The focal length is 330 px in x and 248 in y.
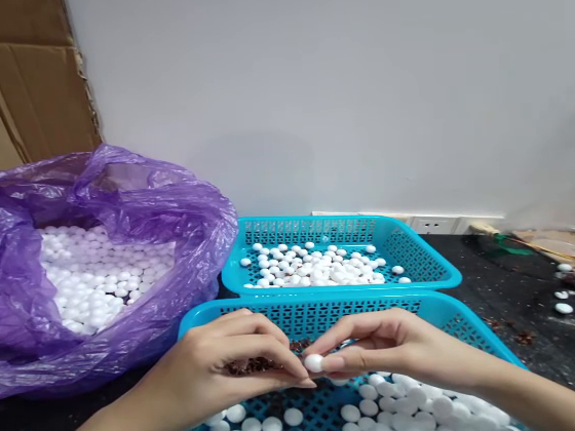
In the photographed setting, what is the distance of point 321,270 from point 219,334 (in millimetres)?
245

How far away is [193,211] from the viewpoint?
0.37m

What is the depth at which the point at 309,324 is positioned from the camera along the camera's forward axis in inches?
13.38

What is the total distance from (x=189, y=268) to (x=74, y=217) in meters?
0.24

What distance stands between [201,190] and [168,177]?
106mm

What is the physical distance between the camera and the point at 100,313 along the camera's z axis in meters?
0.32

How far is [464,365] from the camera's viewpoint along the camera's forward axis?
223 mm

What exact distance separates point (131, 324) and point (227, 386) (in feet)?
0.39

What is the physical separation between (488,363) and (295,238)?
33.9 cm

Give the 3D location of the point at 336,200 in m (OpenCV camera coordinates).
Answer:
(0.081, -0.034, 0.575)

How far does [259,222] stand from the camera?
0.52m

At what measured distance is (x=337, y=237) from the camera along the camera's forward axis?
0.55m

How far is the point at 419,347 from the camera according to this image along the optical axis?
23.3 centimetres

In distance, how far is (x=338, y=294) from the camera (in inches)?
14.30

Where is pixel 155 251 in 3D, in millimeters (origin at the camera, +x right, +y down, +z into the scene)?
(-187, 67, 447)

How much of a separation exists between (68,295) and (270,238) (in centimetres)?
28.7

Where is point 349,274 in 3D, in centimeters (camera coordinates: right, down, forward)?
(7.8, 10.0, 42.2)

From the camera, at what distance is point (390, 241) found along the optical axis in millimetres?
528
